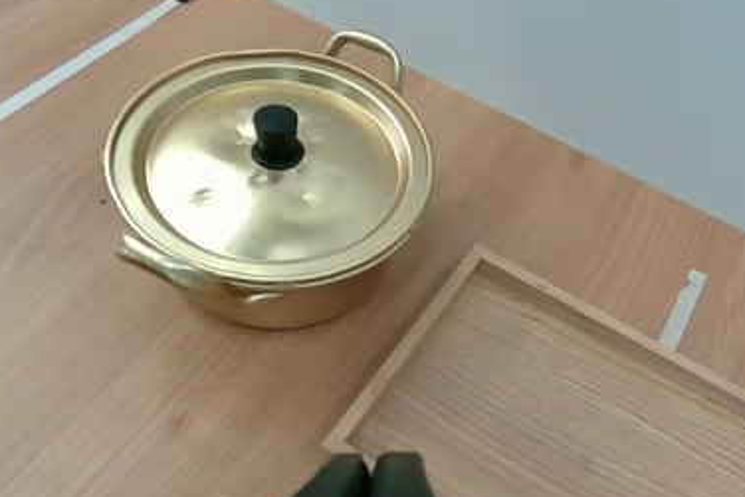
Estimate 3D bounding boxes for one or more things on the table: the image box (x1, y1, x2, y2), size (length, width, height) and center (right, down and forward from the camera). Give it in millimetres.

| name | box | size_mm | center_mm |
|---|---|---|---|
| gold pot with lid | [103, 32, 434, 329] | [301, 165, 102] | [-55, -78, 479] |

